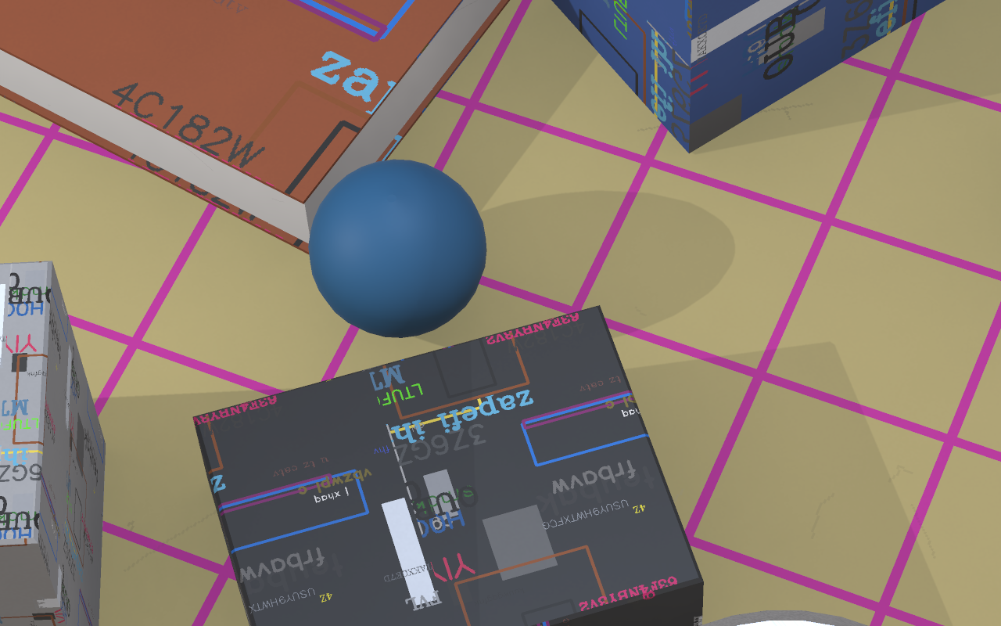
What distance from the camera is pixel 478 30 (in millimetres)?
756

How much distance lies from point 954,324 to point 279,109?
0.530 ft

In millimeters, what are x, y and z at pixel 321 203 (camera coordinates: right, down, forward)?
(-40, -25, 699)

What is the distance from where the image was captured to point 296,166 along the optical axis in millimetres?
711

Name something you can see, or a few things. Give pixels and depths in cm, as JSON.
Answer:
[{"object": "ball", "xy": [397, 248], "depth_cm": 68.1}]

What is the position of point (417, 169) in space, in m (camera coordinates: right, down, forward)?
(-0.018, -0.032, 0.692)

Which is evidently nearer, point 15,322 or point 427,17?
point 15,322

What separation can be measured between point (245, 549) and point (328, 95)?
0.400 ft

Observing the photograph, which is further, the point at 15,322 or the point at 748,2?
the point at 748,2

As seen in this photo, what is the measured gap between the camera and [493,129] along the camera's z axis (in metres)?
0.74

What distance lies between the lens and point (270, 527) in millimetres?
654

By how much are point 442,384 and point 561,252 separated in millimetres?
65

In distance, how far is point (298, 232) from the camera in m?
0.72

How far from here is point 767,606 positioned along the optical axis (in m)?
0.67

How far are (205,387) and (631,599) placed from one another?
0.397 feet

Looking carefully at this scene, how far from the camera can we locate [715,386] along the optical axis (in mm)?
702

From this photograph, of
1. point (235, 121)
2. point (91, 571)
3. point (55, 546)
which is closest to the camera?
point (55, 546)

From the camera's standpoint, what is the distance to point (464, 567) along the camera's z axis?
64.7cm
